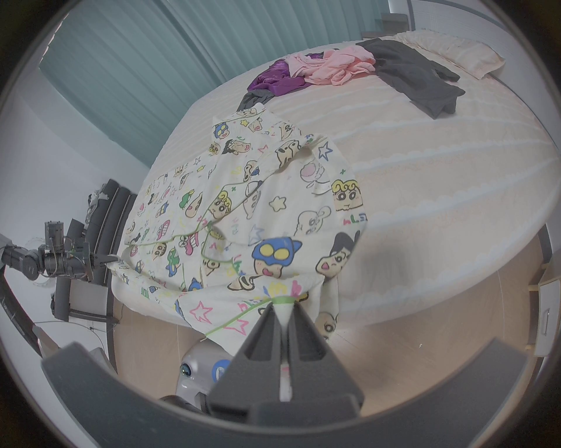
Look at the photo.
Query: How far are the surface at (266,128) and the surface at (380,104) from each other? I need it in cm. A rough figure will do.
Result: 23
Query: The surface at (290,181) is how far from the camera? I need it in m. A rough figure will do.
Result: 0.20
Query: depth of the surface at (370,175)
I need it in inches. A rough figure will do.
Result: 6
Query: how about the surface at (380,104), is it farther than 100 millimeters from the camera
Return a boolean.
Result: True
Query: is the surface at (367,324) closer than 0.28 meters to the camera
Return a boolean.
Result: True
